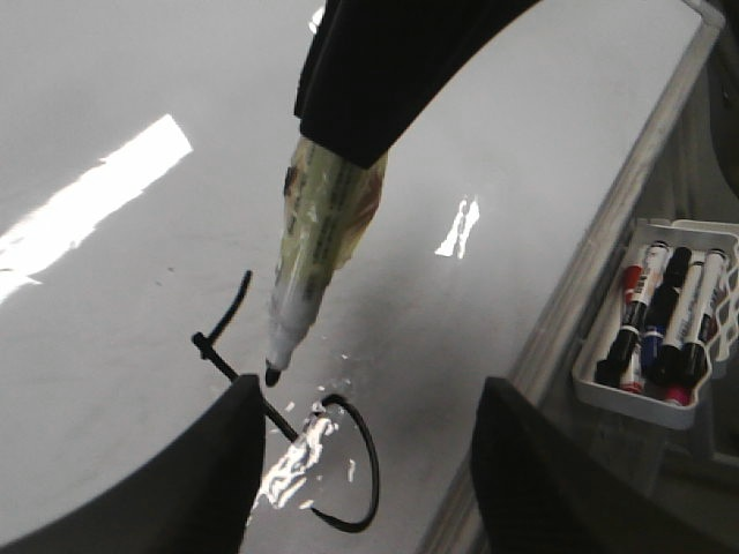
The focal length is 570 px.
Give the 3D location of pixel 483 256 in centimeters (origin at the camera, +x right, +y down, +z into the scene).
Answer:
(6.0, 0.1, 30.3)

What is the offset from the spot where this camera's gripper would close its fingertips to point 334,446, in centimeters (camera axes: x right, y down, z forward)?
(-1.4, 4.5, 11.4)

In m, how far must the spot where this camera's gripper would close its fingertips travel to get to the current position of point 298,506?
0.12

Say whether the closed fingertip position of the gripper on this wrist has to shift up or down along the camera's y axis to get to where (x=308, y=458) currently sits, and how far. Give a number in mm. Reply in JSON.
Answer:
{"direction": "down", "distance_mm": 48}

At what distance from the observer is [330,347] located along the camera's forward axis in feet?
0.82

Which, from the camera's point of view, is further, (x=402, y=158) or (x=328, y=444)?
(x=402, y=158)

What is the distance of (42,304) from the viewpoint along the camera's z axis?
0.21 metres

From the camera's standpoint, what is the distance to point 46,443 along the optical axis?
19.6 cm

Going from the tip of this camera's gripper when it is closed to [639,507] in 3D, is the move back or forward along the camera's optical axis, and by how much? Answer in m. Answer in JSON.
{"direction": "back", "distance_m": 0.044}

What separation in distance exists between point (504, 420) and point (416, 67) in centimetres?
7.6

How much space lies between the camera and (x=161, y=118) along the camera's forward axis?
270 mm

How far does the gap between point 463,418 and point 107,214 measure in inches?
6.99

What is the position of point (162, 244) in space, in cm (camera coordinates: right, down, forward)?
(-8.8, -0.4, 24.3)

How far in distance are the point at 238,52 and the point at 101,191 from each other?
0.363 ft

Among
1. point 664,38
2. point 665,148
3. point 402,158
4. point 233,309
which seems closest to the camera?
point 233,309

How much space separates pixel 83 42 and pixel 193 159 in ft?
0.25

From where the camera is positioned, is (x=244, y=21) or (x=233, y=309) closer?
(x=233, y=309)

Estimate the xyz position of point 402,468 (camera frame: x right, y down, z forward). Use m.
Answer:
(0.013, 0.089, 0.237)

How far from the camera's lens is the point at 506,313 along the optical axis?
29.2cm

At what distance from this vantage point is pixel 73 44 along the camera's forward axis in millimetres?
269

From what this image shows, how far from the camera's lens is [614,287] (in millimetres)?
515

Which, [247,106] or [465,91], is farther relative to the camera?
[465,91]

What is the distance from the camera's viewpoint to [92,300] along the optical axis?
0.730 ft

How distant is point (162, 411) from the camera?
214 mm

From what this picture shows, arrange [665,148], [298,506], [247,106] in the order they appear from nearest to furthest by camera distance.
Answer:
1. [298,506]
2. [247,106]
3. [665,148]

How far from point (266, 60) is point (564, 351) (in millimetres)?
218

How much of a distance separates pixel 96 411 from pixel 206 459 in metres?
0.15
